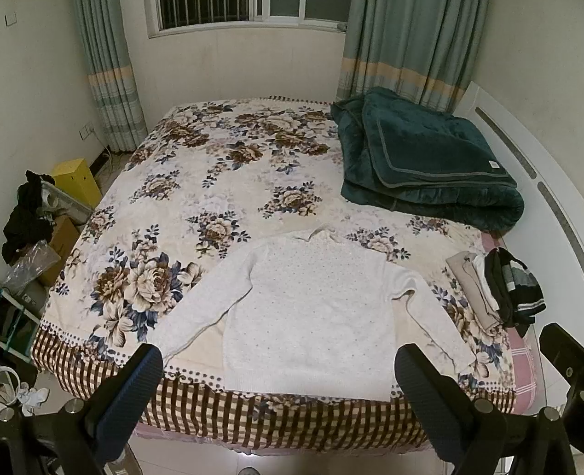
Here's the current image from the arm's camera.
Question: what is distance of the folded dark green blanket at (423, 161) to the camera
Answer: 93.2 cm

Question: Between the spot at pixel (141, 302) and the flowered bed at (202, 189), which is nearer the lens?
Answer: the spot at pixel (141, 302)

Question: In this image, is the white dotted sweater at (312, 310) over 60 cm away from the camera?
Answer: yes

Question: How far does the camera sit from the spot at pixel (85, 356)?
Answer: 62.0 cm

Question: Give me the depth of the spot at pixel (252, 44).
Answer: 154.0 cm

